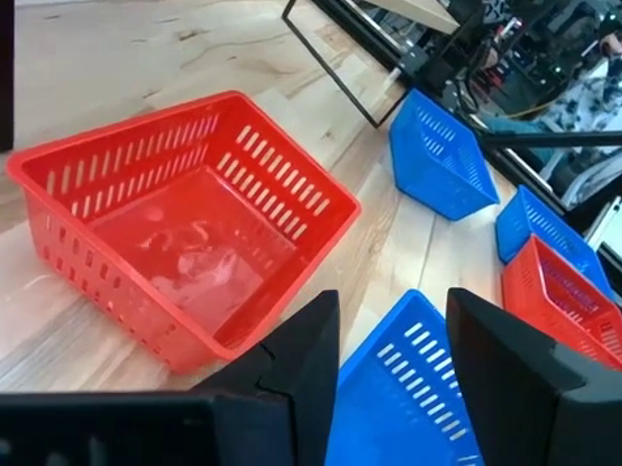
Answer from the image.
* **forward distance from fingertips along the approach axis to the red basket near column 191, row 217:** 16 centimetres
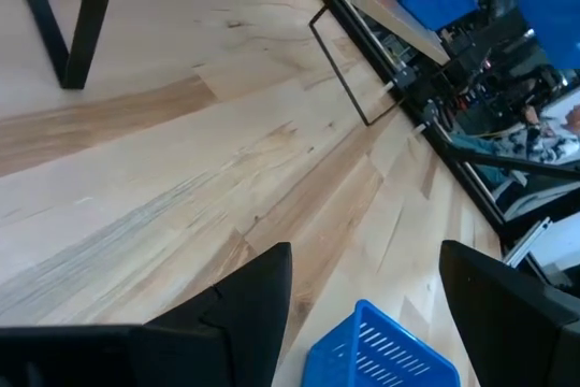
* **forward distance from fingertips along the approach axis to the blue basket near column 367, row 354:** 10 centimetres
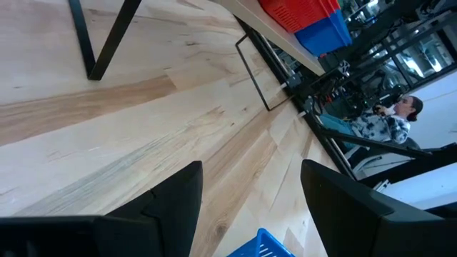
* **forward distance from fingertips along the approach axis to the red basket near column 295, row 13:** 26 centimetres
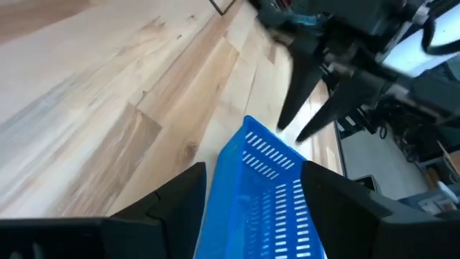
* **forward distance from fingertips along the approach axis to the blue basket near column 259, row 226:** 10 centimetres
